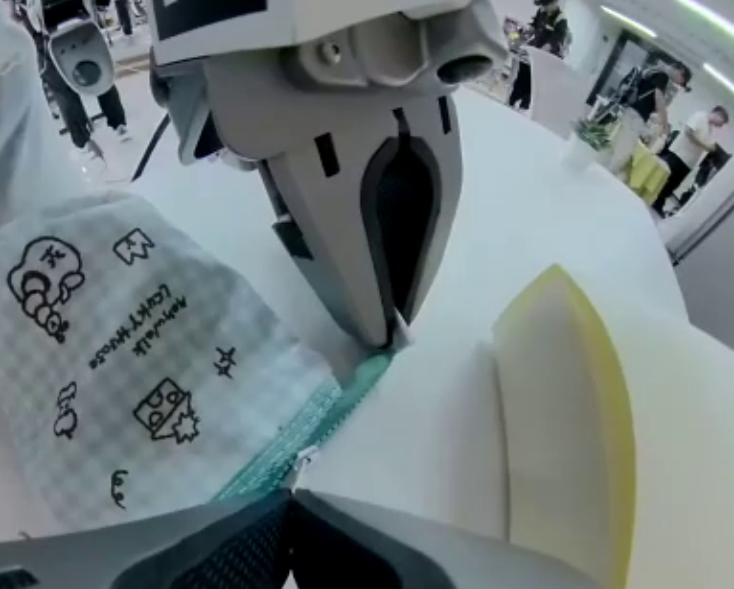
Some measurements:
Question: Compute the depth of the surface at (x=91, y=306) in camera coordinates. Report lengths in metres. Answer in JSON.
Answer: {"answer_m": 0.085}

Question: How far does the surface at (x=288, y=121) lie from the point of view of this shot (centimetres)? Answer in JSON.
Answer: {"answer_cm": 7.1}

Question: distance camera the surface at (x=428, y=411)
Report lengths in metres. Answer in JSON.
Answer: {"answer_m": 0.142}

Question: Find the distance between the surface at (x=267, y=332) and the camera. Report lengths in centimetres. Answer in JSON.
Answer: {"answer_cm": 13.3}

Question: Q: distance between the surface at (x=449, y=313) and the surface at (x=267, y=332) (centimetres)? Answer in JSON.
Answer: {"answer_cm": 11.3}

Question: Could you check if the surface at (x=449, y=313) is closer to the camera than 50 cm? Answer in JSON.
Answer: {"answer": true}

